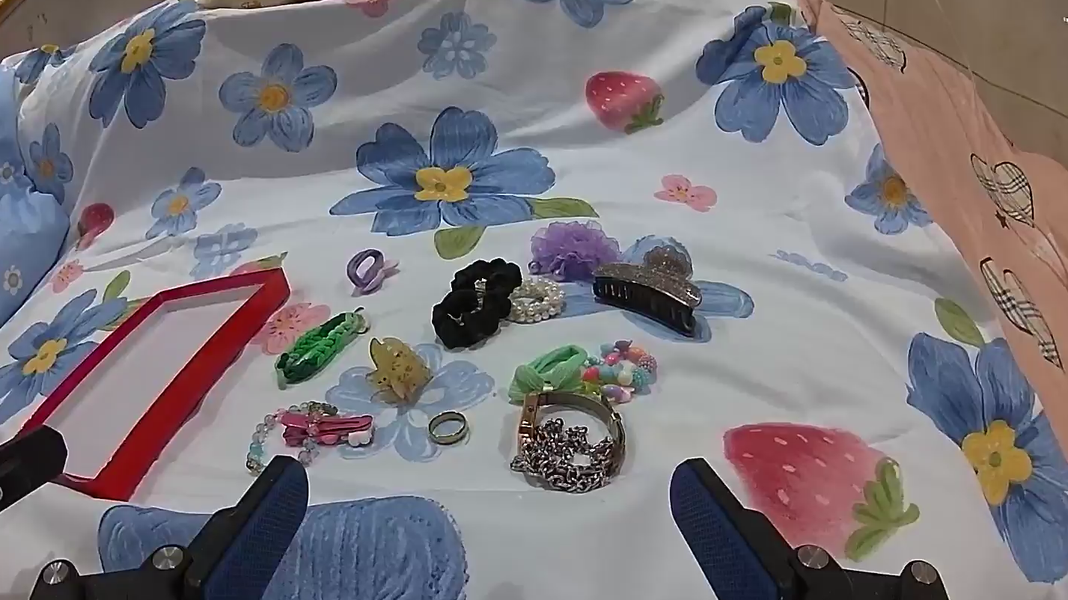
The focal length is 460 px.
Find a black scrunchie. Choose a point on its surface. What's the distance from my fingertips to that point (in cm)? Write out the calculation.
Where the fingertips would meet: at (489, 456), depth ≈ 12.9 cm
Black scrunchie: at (469, 314), depth ≈ 32.9 cm
Ahead = object depth - fingertip depth = 32.9 - 12.9 = 20.0 cm
Right of the fingertips ≈ -1.3 cm
Down from the fingertips ≈ -4.7 cm
Straight-line distance = sqrt(ahead^2 + right^2 + down^2) = sqrt(20.0^2 + (-1.3)^2 + (-4.7)^2) = 20.6 cm
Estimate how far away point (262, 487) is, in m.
0.090
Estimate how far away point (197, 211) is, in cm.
58.8
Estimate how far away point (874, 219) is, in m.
0.373
